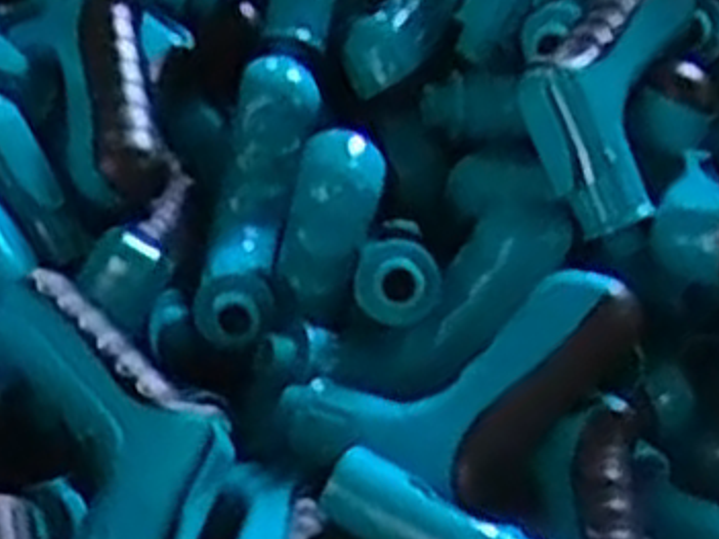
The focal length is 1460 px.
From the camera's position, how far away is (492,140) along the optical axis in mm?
665

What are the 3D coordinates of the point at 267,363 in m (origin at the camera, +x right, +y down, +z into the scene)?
(-0.037, 0.038, 0.586)

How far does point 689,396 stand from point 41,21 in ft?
1.10

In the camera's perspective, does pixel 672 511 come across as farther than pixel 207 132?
No

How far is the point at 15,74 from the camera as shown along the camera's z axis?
64.4cm

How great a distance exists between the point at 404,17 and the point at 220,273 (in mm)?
166

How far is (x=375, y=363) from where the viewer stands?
612mm

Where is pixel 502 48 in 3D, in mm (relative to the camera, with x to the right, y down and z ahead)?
(66, -101, 669)

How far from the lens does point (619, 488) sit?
53.9 cm

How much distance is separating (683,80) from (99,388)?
28.3cm

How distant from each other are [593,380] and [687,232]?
8.0 cm

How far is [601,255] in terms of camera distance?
619 millimetres

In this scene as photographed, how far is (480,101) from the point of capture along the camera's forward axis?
663 millimetres

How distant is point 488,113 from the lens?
0.66m

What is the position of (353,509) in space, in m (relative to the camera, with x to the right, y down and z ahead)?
(-0.002, 0.084, 0.508)

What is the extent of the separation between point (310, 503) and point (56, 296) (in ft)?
0.40

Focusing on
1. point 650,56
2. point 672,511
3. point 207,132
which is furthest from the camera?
point 207,132

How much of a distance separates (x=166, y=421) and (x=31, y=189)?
15.5 cm

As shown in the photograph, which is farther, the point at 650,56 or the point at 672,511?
the point at 650,56

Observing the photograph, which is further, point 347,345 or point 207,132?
point 207,132

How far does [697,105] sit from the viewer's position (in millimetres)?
621

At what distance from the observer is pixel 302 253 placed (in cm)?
61.8

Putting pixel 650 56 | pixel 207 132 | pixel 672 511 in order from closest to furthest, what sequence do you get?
pixel 672 511 → pixel 650 56 → pixel 207 132
